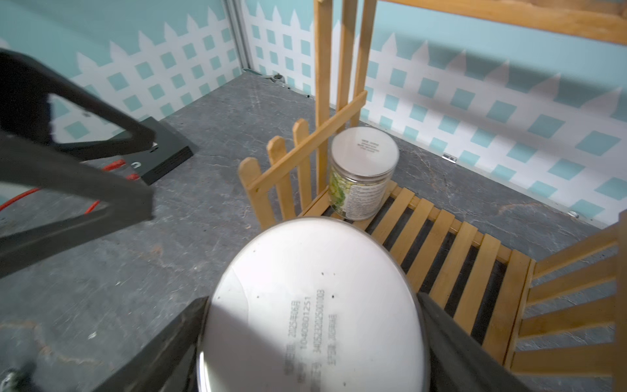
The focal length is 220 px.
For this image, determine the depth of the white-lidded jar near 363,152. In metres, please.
0.275 m
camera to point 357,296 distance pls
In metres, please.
0.089 m
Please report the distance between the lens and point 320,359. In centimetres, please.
8.0 cm
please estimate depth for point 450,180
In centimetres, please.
39.5 cm
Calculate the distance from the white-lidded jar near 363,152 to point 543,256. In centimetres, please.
29.9 cm
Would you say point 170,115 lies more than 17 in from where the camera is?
Yes
